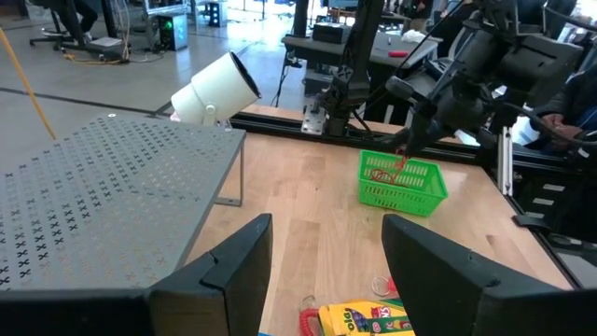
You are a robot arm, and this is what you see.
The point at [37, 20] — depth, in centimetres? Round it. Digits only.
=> 464
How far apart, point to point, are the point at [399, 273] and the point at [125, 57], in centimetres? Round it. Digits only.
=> 462
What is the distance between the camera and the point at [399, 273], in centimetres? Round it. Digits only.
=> 9
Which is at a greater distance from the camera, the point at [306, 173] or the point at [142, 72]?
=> point at [142, 72]
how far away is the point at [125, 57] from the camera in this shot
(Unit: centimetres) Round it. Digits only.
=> 383
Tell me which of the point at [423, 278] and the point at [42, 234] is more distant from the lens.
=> point at [42, 234]
